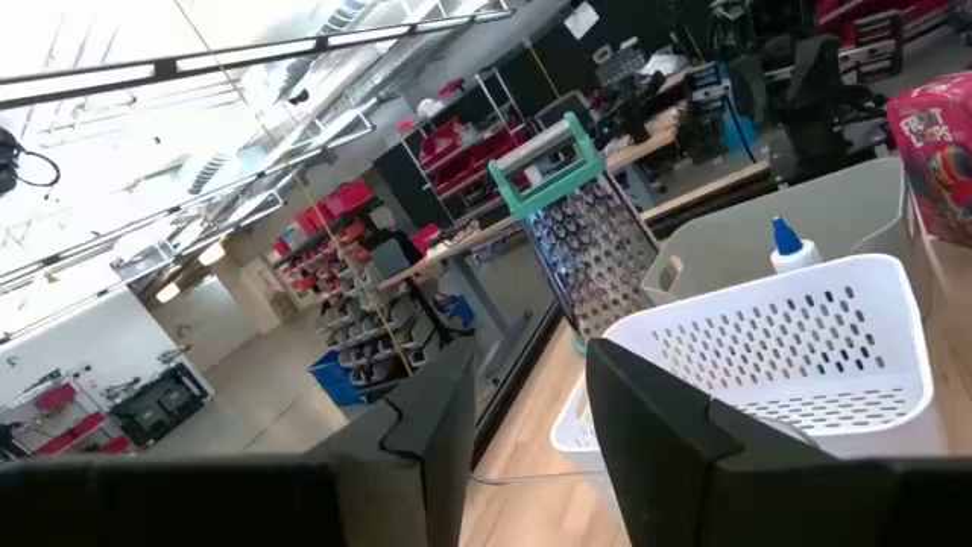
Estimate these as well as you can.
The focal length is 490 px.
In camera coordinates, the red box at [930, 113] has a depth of 34.9cm.
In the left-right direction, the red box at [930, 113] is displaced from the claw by 30.5cm right.
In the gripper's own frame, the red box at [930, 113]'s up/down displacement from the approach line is 4.7cm up.
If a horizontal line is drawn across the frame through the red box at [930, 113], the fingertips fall below it.
